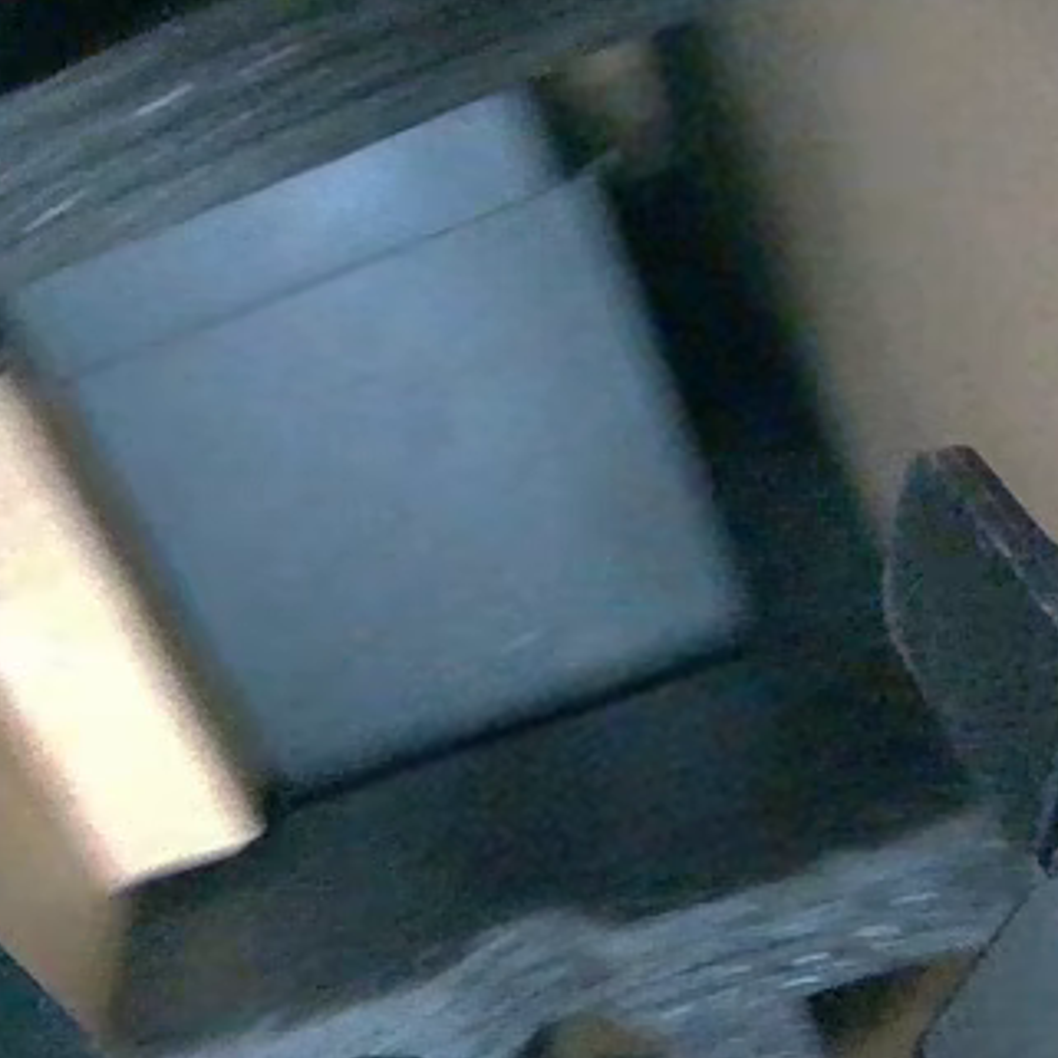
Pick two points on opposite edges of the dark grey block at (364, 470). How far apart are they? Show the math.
Physical span ≈ 16.6 cm
Endpoints: (130, 566), (658, 351)
Apparent span = sqrt((658 - 130)^2 + (566 - 351)^2) = 570 px
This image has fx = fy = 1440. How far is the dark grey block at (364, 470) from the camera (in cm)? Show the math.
Distance = focal length * physical span / apparent span = 1440 * 16.6 / 570 = 41.9 cm
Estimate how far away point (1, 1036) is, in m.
0.078
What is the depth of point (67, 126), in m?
0.254
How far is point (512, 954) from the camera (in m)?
0.365
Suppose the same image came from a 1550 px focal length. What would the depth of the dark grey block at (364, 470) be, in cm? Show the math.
Distance = focal length * physical span / apparent span = 1550 * 16.6 / 570 = 45.1 cm
